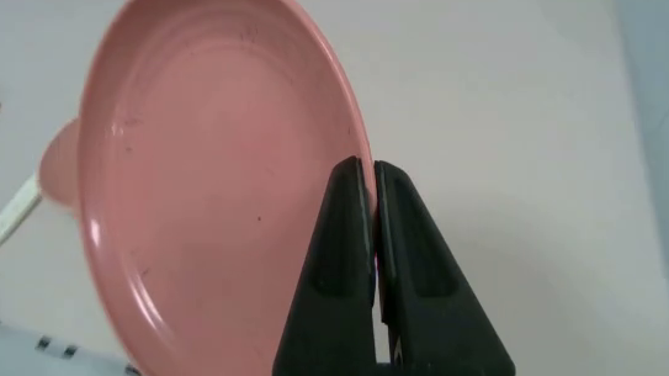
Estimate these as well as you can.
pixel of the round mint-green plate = No round mint-green plate in this image.
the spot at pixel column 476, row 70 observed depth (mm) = 534
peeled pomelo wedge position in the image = Peeled pomelo wedge not found.
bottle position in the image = Not in the image.
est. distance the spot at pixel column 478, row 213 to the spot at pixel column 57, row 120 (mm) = 584
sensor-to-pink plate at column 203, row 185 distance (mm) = 173
